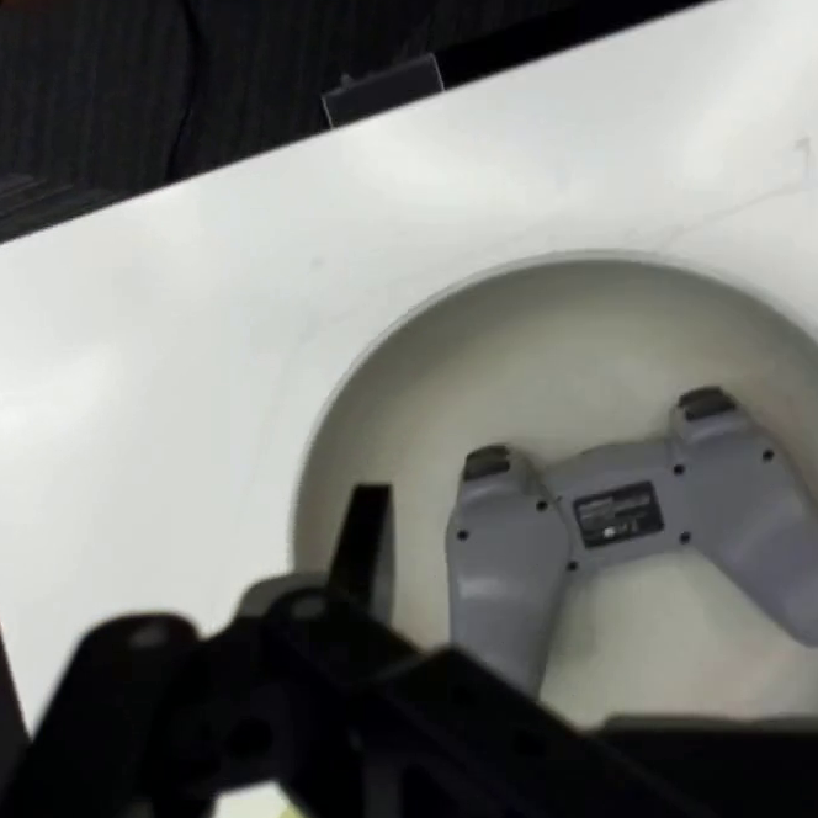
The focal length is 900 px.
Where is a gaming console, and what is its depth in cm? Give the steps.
Pixel: (632, 521)
Edges: (447, 564), (813, 510)
Span in the image = √((813 - 447)² + (564 - 510)²) = 370 px
Physical span ≈ 13.1 cm
Depth = focal length · physical span / span in the image = 900 · 13.1 / 370 = 31.9 cm
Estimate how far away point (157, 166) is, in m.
1.139
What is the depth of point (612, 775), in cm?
7.8
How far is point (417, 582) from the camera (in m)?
0.370
